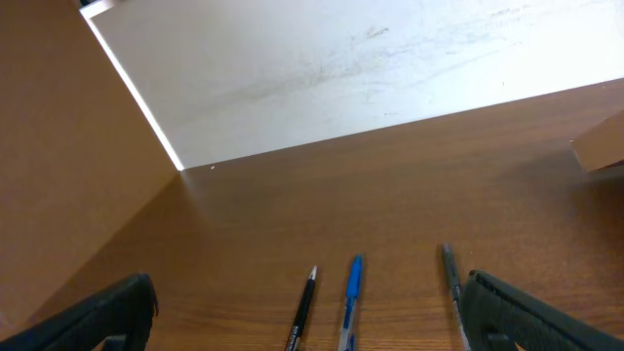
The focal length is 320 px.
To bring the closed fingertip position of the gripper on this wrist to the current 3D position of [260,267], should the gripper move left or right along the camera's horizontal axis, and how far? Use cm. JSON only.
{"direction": "left", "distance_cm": 6.1}

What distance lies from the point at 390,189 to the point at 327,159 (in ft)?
0.553

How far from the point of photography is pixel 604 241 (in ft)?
0.873

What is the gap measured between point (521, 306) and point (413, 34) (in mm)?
536

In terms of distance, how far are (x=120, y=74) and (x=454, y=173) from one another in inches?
27.25

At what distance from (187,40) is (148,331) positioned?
2.066 ft

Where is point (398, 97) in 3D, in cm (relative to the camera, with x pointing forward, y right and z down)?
(58.0, 15.6, -14.5)

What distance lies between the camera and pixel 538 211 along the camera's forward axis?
31.6 centimetres

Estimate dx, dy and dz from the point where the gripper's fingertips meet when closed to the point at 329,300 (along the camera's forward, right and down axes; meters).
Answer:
(0.209, 0.016, 0.086)

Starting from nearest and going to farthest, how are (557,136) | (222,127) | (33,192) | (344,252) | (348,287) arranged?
(348,287), (344,252), (557,136), (33,192), (222,127)

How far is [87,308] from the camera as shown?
7.0cm

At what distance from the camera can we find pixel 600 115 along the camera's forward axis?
42.4 centimetres

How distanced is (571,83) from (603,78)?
0.041 meters

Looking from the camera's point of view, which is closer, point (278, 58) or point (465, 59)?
point (465, 59)

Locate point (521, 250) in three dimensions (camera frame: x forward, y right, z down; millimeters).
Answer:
(285, 189, 67)

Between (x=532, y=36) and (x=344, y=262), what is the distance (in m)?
0.461

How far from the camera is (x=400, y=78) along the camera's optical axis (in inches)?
22.14

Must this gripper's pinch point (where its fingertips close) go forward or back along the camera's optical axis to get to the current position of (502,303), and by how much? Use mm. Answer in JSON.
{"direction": "back", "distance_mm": 20}

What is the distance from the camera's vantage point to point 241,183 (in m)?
0.600

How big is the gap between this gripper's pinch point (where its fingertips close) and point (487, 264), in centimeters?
25.0

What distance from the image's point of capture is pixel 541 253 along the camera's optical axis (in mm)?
275

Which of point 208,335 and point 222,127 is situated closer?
point 208,335

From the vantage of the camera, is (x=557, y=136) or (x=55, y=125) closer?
(x=557, y=136)

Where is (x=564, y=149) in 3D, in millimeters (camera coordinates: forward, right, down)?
(386, 309, -33)

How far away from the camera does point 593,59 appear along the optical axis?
1.595 feet

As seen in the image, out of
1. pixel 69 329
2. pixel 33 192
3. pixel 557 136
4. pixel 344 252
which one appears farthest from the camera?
pixel 33 192

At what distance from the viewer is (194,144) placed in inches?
28.99
